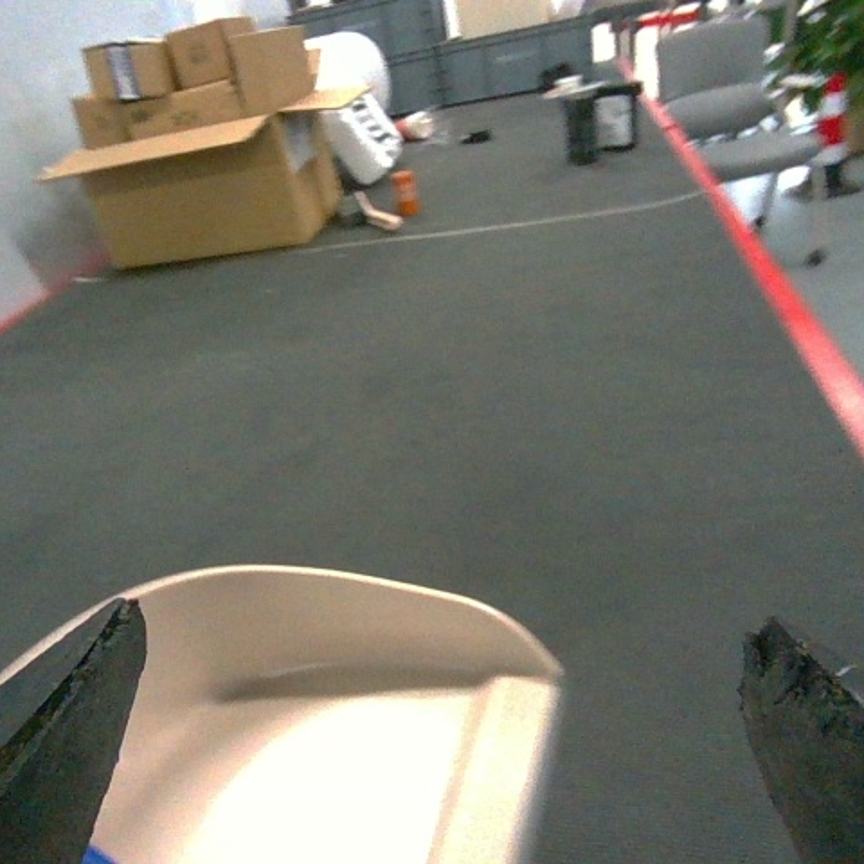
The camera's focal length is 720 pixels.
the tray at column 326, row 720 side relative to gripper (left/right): Left.
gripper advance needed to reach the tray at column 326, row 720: 4 in.
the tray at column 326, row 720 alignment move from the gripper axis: 1 in to the left and 6 in down.
